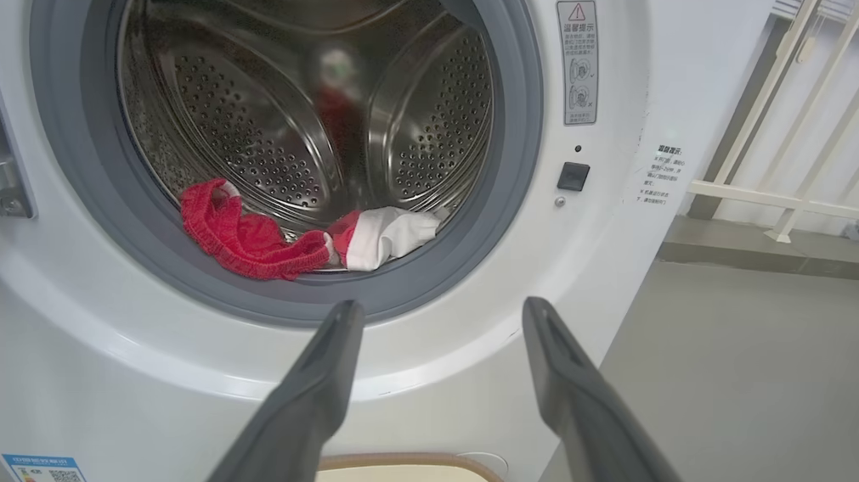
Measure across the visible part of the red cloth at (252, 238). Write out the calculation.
Real span ≈ 13.3 cm
Endpoints: (181, 200), (312, 270)
Span in the image = sqrt((312 - 181)^2 + (270 - 200)^2) = 149 px
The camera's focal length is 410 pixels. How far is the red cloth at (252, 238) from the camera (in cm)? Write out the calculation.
Depth = focal length * real span / span in the image = 410 * 13.3 / 149 = 36.6 cm
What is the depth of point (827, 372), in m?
0.997
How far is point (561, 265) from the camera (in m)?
0.371
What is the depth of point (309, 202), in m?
0.686
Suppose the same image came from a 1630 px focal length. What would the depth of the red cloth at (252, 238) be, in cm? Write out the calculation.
Depth = focal length * real span / span in the image = 1630 * 13.3 / 149 = 145.5 cm
